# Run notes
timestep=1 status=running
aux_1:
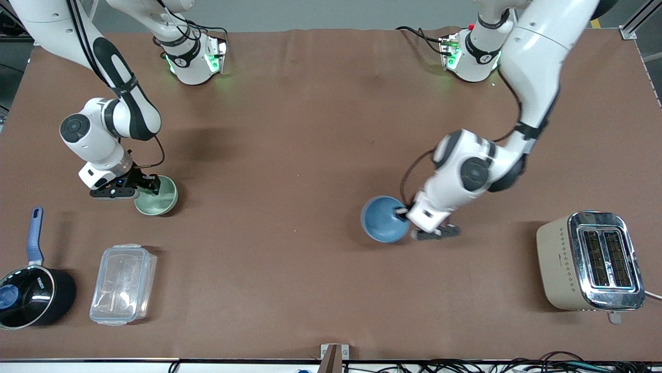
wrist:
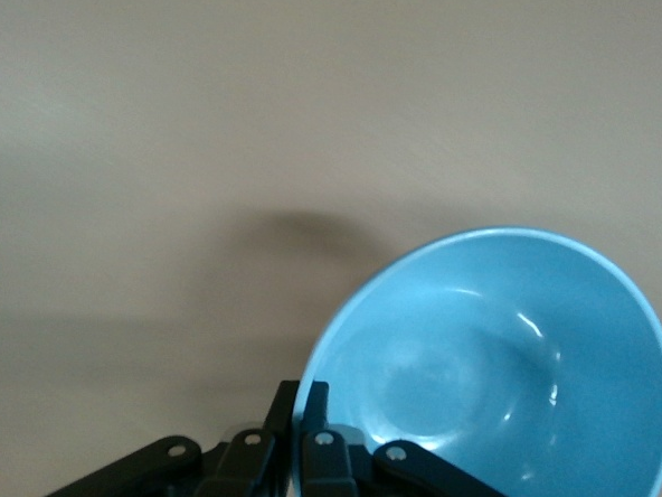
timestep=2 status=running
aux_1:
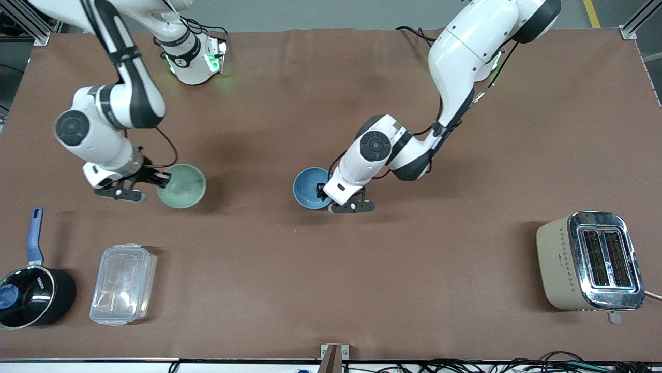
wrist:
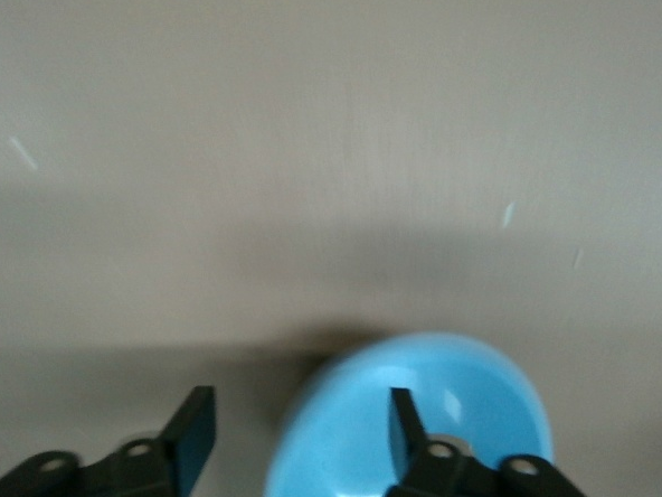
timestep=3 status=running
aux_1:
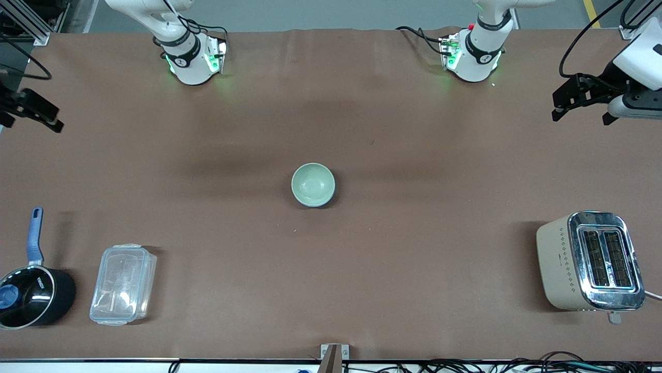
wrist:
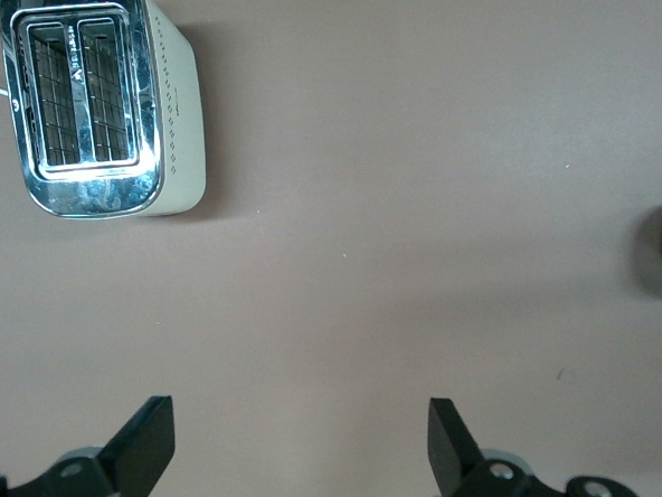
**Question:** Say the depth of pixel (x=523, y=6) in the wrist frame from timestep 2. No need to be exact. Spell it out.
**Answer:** two hundred fifteen millimetres

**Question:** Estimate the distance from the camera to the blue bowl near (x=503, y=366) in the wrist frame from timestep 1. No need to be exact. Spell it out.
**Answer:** one hundred eighty-nine millimetres

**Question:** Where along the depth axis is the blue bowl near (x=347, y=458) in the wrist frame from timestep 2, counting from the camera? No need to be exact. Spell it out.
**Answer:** two hundred sixteen millimetres

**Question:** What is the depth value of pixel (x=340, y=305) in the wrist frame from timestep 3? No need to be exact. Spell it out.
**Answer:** six hundred thirty-seven millimetres

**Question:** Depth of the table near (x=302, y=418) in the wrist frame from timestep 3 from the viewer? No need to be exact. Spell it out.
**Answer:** six hundred fifty-four millimetres

